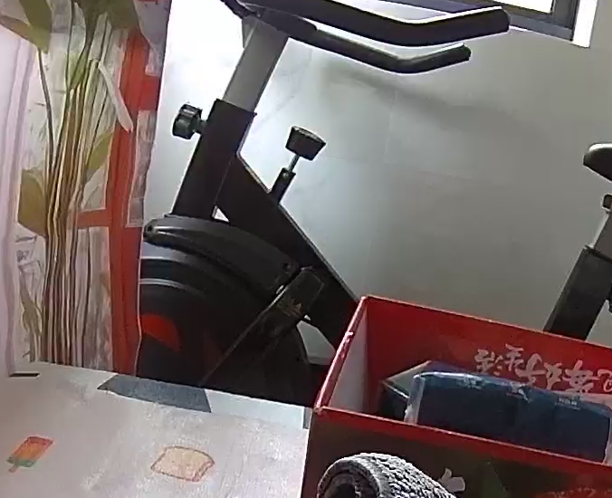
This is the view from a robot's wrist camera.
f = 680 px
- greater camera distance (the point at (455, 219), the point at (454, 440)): the point at (455, 219)
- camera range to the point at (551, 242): 1.2 m
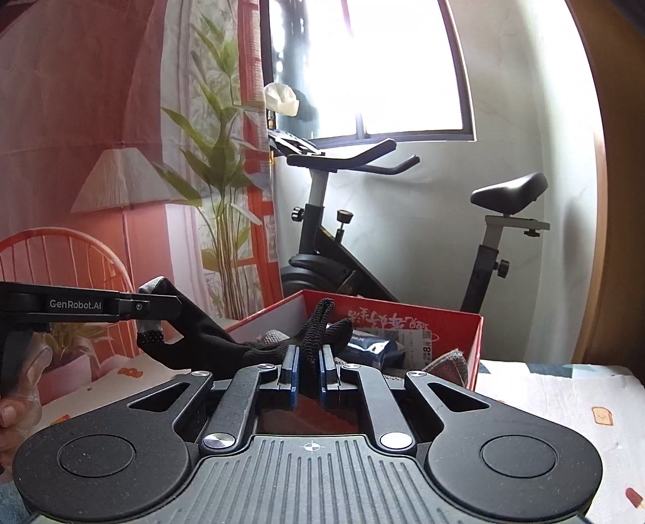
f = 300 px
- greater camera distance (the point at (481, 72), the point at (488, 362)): the point at (481, 72)
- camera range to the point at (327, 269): 1.0 m
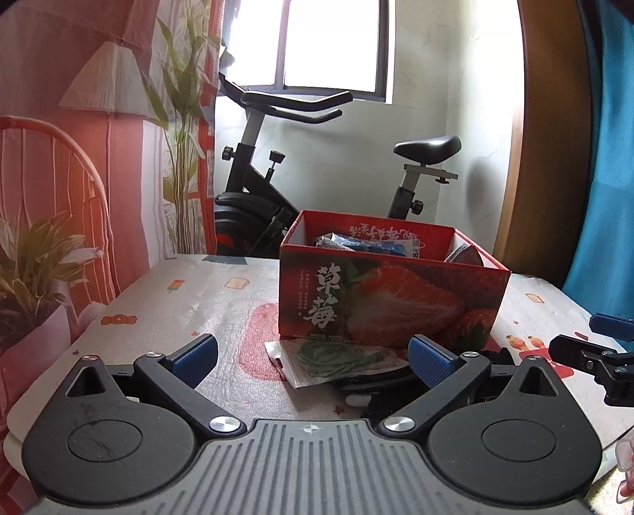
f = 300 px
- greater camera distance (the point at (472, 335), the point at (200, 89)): the point at (200, 89)
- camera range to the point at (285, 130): 1.2 m
